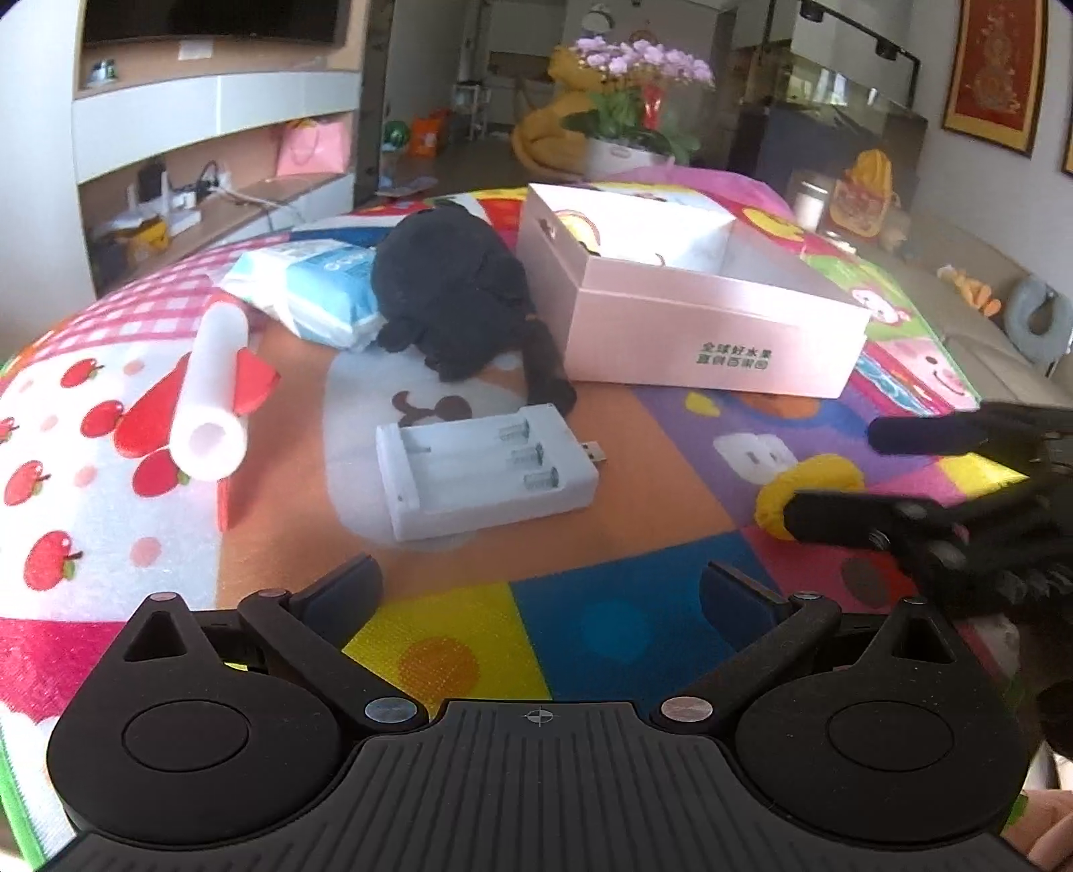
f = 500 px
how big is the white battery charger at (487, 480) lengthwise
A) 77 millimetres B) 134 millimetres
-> A
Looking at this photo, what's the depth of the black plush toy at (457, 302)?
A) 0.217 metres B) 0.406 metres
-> A
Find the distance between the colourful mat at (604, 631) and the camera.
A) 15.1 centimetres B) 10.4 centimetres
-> A
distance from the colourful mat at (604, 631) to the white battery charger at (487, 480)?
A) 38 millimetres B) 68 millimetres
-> B
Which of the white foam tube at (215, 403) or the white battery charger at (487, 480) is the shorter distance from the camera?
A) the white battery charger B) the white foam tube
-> B
